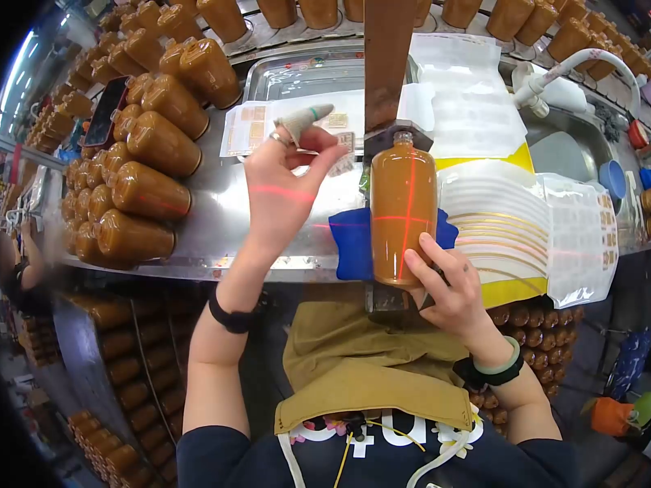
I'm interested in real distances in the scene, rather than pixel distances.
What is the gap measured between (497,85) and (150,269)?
2.868 feet

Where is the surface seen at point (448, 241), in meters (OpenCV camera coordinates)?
(0.183, -0.002, 0.344)

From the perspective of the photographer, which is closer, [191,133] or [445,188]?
[445,188]

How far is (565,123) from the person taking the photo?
417 millimetres

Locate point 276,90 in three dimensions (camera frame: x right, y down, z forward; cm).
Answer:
(-10.9, -30.8, 43.3)

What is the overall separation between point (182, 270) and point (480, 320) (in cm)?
52.6

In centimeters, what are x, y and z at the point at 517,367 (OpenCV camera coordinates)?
(26.8, 18.5, 24.8)

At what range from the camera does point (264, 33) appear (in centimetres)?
43.9

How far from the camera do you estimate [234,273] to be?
250 mm

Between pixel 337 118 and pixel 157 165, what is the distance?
33.9 cm

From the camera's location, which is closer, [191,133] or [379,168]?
[379,168]

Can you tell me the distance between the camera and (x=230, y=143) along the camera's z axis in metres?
0.421

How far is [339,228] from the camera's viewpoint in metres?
0.370

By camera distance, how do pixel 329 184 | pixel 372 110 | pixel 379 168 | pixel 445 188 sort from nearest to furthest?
1. pixel 372 110
2. pixel 379 168
3. pixel 445 188
4. pixel 329 184

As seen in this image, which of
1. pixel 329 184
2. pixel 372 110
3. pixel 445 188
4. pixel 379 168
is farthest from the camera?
pixel 329 184

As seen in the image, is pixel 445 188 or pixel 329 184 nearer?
pixel 445 188

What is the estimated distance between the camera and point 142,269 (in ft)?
1.538

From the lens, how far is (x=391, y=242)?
295 millimetres

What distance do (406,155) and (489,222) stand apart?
19.9 centimetres

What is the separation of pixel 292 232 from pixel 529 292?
422mm

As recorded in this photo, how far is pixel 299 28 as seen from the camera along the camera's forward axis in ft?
1.399

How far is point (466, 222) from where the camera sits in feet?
1.162

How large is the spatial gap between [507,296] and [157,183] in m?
0.640
